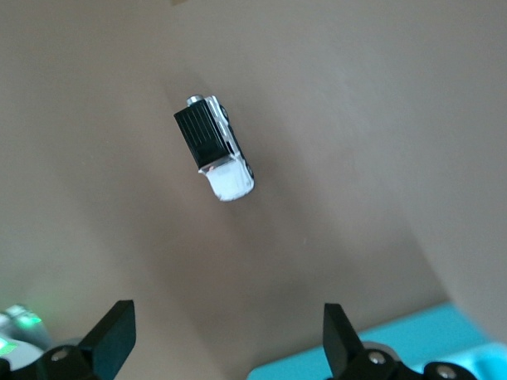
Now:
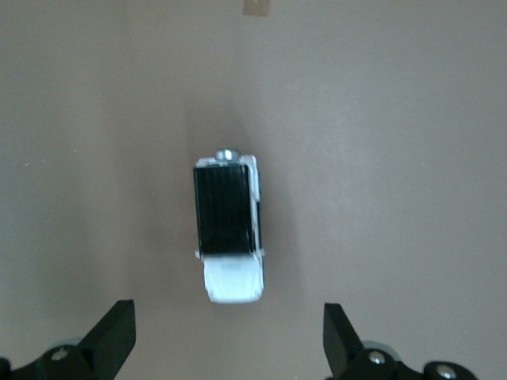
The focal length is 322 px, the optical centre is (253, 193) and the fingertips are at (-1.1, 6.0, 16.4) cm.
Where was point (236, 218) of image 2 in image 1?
[210, 136]
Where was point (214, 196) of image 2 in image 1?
[192, 127]
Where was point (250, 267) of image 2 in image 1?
[235, 166]
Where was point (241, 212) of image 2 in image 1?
[212, 131]
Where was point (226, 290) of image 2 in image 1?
[228, 190]
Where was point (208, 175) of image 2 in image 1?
[184, 115]
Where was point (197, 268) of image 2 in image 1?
[206, 184]
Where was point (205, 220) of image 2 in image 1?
[192, 145]
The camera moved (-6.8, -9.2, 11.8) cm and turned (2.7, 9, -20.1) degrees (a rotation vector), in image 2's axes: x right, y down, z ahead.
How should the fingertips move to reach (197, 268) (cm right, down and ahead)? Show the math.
Same point in image 1: (206, 184)
Lens distortion: small
Corrected for the turn = (206, 184) rotated by (-2.7, -9, 20.1) degrees = (157, 174)
Disparity in y = 174 - 268 = -94 px
Pixels from centre = 174 - 193 = -19 px
Depth = (focal length * move down - pixels from centre * move ahead) / disparity = (322 * (-9.2) - (-19) * 11.8) / (-94) = (-2962.4 - (-224.2)) / (-94) = -2738.2 / (-94) = 29.1 cm
Right of the camera = (x - centre x) * depth / focal length = (197 - 253) * 29.1 / 322 = -5.1 cm
Down from the camera = (y - centre y) * depth / focal length = (268 - 193) * 29.1 / 322 = 6.8 cm
From the fingertips = (right, down, depth) - fingertips = (-5.1, 6.8, 29.1) - (-1.1, 6.0, 16.4) = (-4.0, 0.8, 12.7) cm
Between the fingers? no
